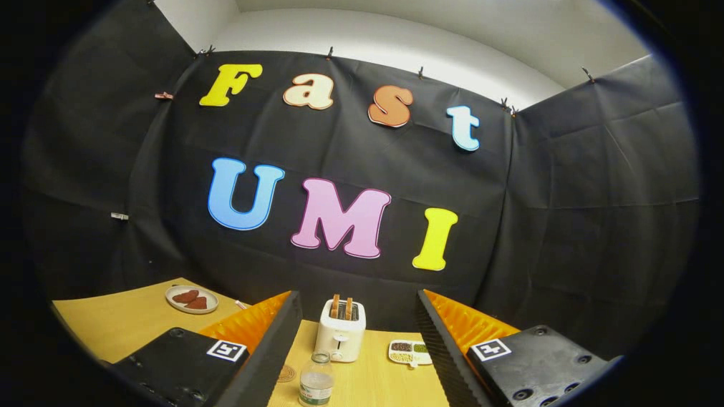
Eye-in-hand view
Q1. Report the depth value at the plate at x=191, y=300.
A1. About 60.4 centimeters

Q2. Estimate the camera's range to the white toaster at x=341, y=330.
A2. About 49.7 centimeters

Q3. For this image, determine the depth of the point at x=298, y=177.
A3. About 88.0 centimeters

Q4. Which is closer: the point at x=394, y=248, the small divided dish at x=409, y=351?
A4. The small divided dish at x=409, y=351

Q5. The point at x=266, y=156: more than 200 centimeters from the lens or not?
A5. No

